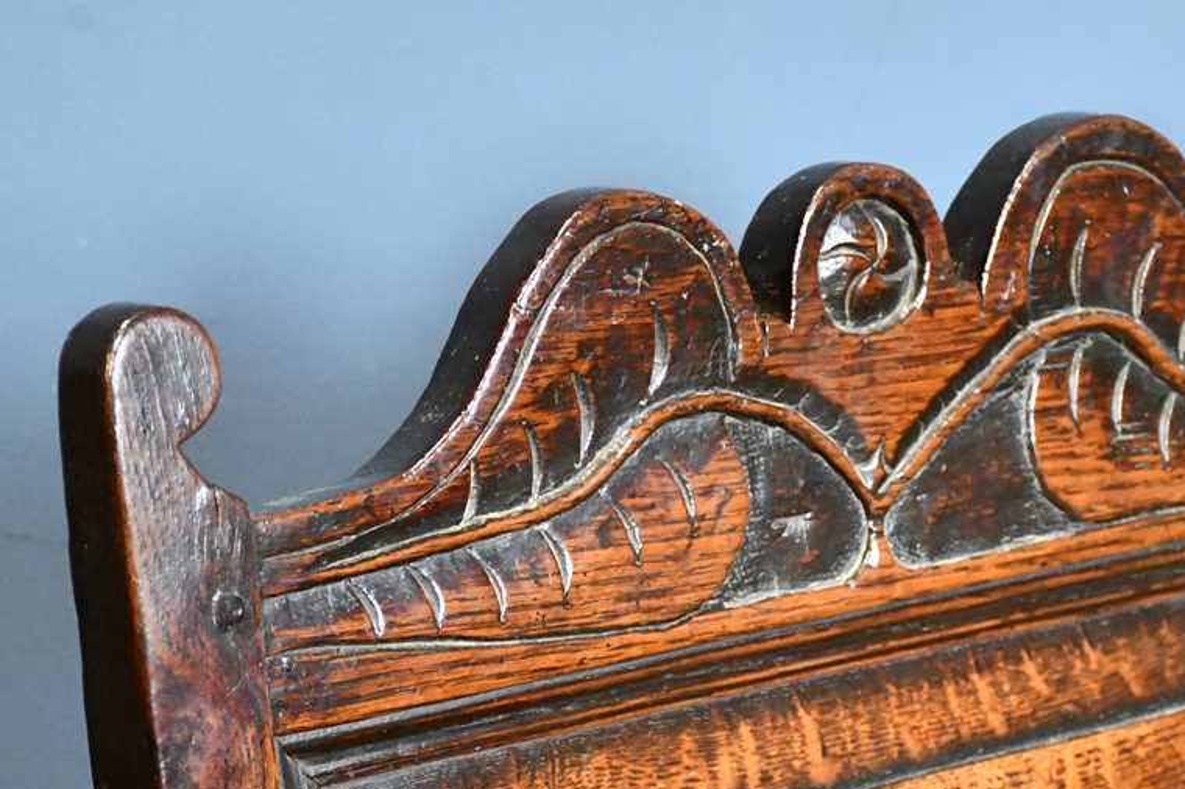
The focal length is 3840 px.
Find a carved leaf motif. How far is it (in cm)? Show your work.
Pixel: (613, 551)
Edges: (276, 640), (856, 495)
Span in pixels = sqrt((856 - 276)**2 + (640 - 495)**2) = 598 px
Actual span ~ 18.6 cm
Depth = focal length * actual span / span in pixels = 3840 * 18.6 / 598 = 119.4 cm
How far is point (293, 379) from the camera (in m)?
1.554
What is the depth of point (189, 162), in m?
1.521
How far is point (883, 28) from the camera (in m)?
1.713
